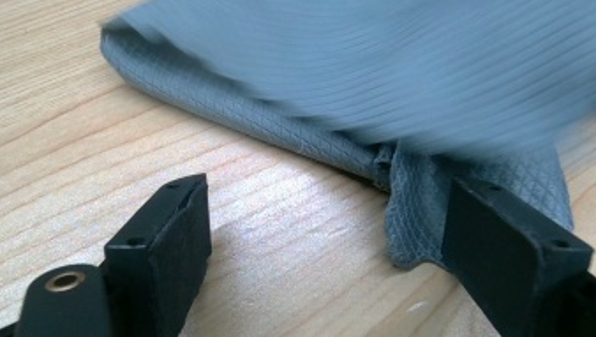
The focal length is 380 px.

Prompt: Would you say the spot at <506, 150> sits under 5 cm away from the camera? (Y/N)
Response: N

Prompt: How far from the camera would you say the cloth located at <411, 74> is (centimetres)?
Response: 10.7

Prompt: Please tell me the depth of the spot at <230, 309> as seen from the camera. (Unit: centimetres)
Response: 9.6

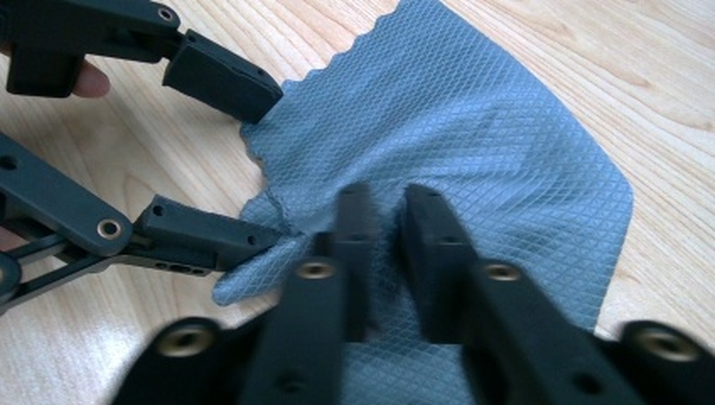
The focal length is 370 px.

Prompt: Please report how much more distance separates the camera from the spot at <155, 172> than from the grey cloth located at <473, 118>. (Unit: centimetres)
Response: 2.5

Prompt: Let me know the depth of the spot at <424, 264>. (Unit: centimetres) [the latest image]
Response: 7.7

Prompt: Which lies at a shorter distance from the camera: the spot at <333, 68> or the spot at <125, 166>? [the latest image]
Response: spot at <125, 166>

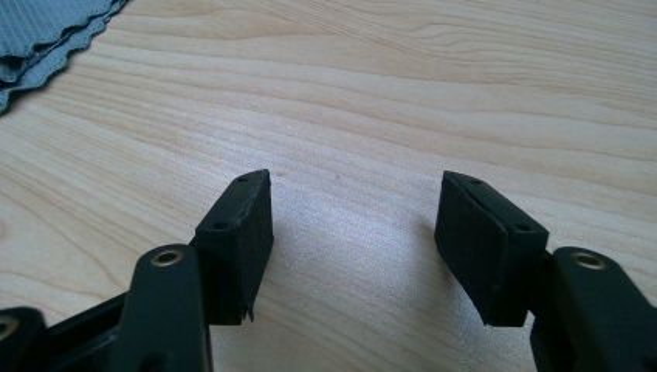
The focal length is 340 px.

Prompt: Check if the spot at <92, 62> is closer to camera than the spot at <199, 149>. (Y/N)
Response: N

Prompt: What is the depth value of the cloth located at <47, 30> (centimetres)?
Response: 15.3

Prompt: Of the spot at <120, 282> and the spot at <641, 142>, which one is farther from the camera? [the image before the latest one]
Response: spot at <641, 142>

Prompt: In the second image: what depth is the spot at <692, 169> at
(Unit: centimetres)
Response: 16.0

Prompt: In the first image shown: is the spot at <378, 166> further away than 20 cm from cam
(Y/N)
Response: N

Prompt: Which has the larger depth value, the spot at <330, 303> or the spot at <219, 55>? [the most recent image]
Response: spot at <219, 55>

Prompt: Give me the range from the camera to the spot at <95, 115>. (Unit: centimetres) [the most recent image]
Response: 13.2

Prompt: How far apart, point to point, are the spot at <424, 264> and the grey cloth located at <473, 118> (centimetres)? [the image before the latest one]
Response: 6.6

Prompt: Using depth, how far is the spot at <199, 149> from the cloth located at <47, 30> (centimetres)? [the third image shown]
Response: 10.3

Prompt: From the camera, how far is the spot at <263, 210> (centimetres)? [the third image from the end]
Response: 11.1

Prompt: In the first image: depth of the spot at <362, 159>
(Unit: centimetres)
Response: 11.0

